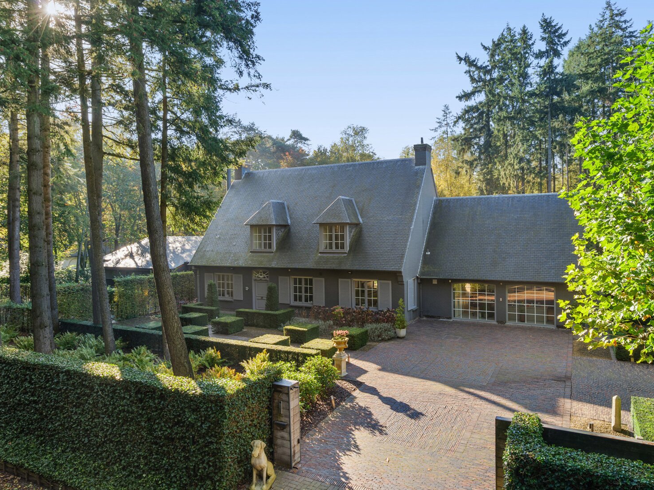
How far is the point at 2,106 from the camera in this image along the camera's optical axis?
9.81 m

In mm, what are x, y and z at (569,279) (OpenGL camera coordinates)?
(4447, -625, -7405)

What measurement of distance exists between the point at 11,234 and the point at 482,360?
1641cm

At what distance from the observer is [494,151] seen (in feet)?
108

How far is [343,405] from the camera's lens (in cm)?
1039

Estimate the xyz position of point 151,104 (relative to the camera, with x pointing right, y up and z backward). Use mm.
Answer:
(-5149, 4165, -12709)

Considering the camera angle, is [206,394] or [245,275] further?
[245,275]

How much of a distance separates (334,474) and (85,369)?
4.91 metres

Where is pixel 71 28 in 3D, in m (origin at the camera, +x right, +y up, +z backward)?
(-6.00, 5.11, -10.24)

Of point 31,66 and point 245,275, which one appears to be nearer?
point 31,66

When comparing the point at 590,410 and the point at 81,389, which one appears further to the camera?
the point at 590,410

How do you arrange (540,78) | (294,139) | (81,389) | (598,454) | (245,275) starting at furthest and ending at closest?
(294,139) > (540,78) > (245,275) > (81,389) > (598,454)

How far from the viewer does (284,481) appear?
23.7 feet

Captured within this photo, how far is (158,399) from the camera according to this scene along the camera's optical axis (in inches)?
279

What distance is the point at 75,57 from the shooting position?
1070 centimetres

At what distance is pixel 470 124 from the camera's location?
33567 millimetres

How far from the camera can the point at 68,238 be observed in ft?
94.3

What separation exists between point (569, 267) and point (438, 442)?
14.1 ft

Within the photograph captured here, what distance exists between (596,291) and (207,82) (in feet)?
32.3

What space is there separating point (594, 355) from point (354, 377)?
8.37m

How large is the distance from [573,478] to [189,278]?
24.8 meters

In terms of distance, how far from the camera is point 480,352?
14371 mm

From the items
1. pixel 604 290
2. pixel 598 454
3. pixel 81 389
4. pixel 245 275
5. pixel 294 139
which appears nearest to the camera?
pixel 598 454
